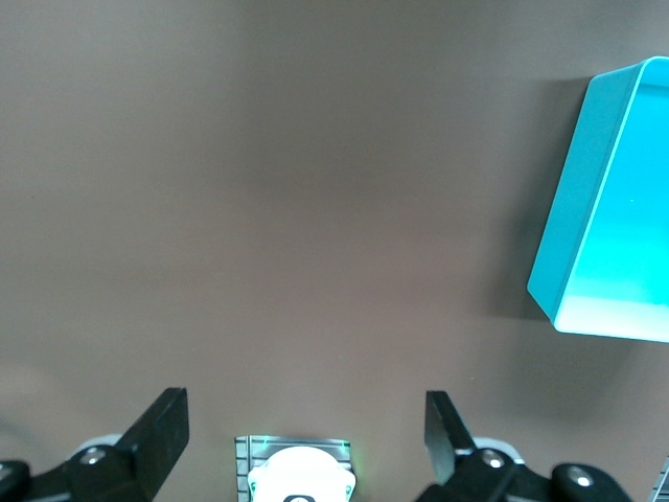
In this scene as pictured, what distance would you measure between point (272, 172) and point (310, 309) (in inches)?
8.24

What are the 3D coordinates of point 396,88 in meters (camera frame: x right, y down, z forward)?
(0.075, -0.206, 0.506)

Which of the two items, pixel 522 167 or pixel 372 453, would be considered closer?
pixel 522 167

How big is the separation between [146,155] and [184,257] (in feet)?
0.484

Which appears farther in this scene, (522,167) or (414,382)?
(414,382)

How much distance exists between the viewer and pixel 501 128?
0.524 m

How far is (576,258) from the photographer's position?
47.9 cm

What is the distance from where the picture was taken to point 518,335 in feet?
2.066

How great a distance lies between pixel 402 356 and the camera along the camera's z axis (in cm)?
63.9

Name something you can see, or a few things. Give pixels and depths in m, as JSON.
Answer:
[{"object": "box", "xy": [607, 229], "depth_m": 0.572}]

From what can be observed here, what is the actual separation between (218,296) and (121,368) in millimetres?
210

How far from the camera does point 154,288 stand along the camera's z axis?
593 millimetres

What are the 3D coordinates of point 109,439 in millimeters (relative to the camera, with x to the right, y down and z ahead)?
(-379, 311, 667)

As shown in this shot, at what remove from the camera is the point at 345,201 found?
1.815 ft

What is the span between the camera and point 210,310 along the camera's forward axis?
607 mm

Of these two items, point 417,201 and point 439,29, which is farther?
point 417,201

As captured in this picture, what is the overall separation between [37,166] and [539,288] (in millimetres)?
700

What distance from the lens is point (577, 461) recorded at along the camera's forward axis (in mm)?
719
